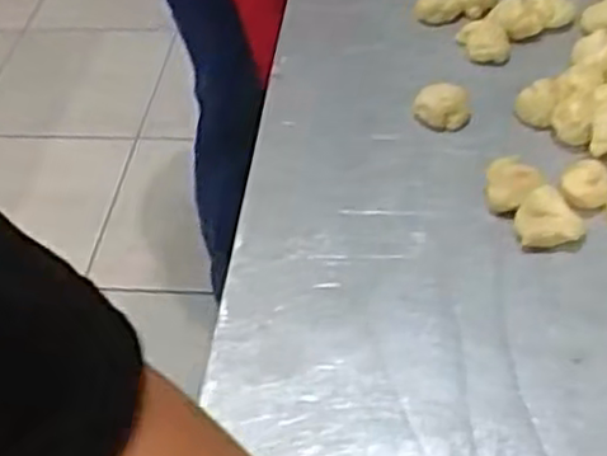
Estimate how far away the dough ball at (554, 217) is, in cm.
47.8
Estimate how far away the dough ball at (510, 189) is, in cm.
49.5
